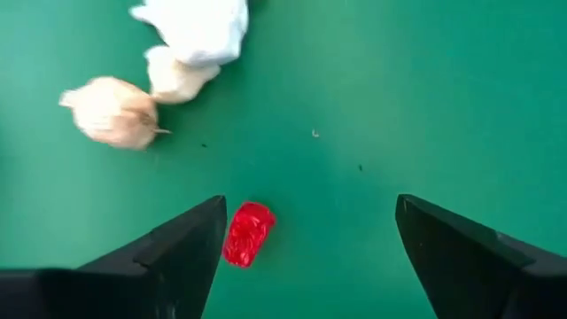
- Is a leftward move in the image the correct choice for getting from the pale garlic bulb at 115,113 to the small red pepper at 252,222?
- No.
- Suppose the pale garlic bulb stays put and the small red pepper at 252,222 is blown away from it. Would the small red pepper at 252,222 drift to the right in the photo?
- Yes.
